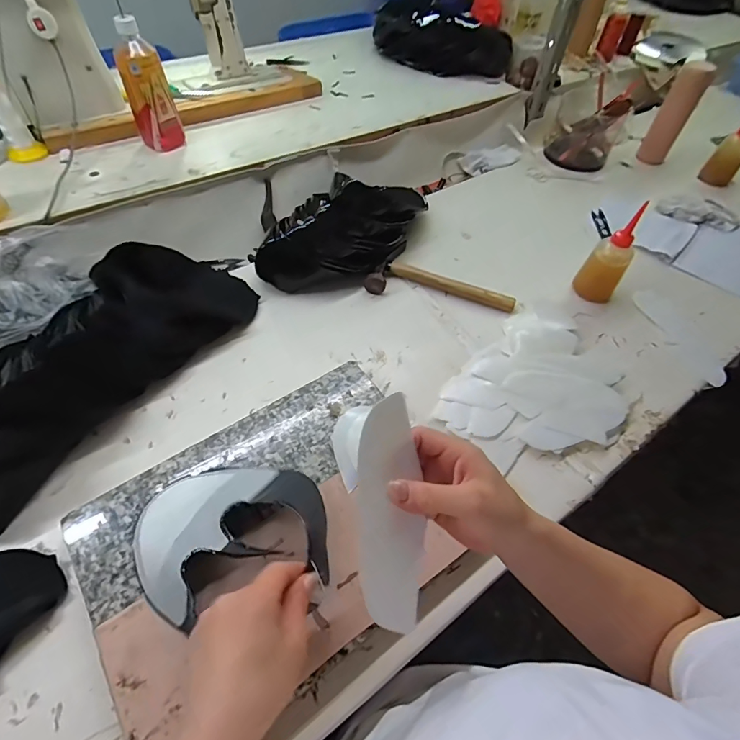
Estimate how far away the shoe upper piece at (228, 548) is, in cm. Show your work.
Edge pixels: (132, 548), (327, 548)
Physical size ≈ 19.3 cm
Size in the image = 327 - 132 = 195 px
Focal length ≈ 430 px
Distance = focal length · physical size / size in the image = 430 · 19.3 / 195 = 42.6 cm
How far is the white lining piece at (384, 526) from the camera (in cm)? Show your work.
Edge pixels: (364, 406), (410, 632)
Physical size ≈ 16.6 cm
Size in the image = √((410 - 364)² + (632 - 406)²) = 231 px
Distance = focal length · physical size / size in the image = 430 · 16.6 / 231 = 30.9 cm
